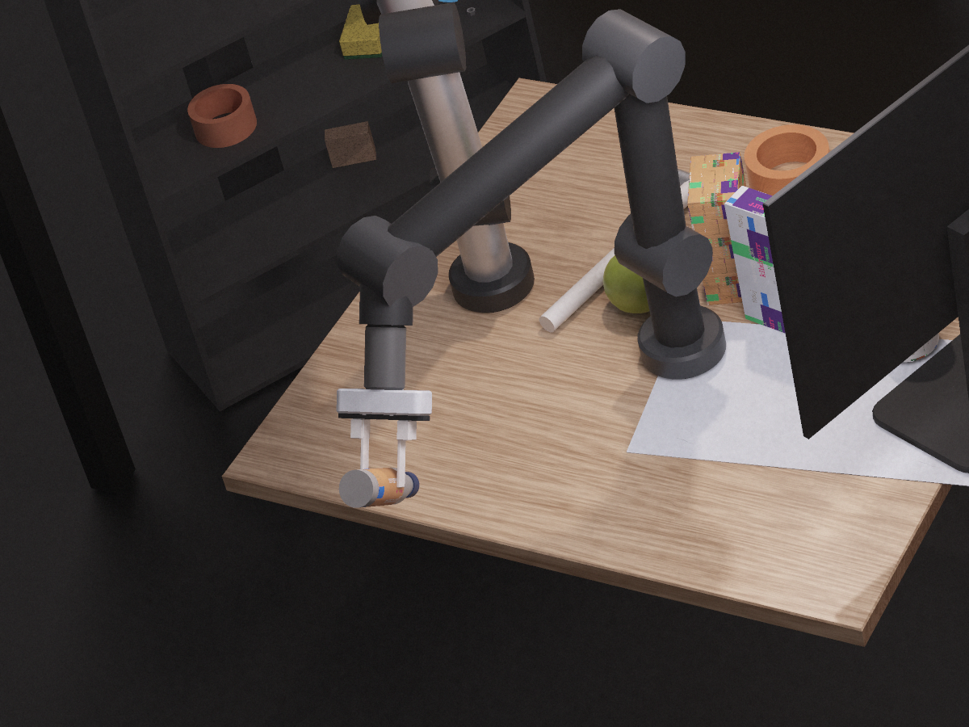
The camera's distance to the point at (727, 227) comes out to 379 cm.
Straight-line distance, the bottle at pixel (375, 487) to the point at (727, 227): 58 cm.
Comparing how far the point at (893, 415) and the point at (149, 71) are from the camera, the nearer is the point at (893, 415).
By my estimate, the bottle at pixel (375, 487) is 351 cm from the camera.
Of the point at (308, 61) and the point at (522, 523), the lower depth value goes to the point at (522, 523).
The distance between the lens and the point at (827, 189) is 330 cm.
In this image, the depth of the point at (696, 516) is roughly 361 cm.
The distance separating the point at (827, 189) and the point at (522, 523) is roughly 60 cm.
